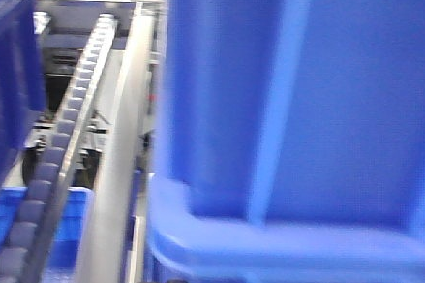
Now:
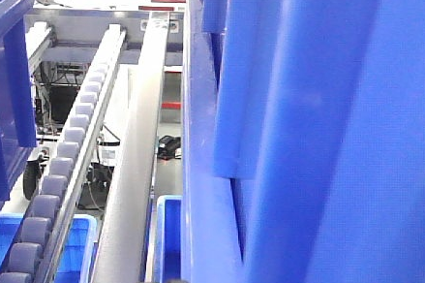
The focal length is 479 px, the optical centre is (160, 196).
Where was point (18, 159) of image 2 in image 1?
[29, 120]
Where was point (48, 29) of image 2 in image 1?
[48, 18]
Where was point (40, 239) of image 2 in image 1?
[51, 175]
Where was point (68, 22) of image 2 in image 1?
[65, 12]
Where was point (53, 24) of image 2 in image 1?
[52, 14]
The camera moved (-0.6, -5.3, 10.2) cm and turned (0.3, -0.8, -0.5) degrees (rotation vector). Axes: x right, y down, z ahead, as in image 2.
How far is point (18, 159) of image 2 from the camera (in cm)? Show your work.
Same point in image 1: (29, 120)
Lens distortion: small
Without the rotation = (29, 120) rotated by (-0.3, 0.8, 0.5) degrees = (37, 122)
Shift in y = 122 - 159 = -37 px
Pixels from centre = 122 - 196 = -74 px
Depth = (focal length · move down - pixels from centre · move ahead) / shift = (479 · (-5.3) - (-74) · 10.2) / (-37) = (-2538.7 - (-754.8)) / (-37) = -1783.9 / (-37) = 48.2 cm
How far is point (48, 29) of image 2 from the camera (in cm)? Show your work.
Same point in image 1: (48, 18)
Lens distortion: small
Without the rotation = (48, 18) rotated by (-0.3, 0.8, 0.5) degrees = (57, 20)
Shift in x = 57 - 48 = 9 px, too small to triangulate
Depth ≈ 92.7 cm
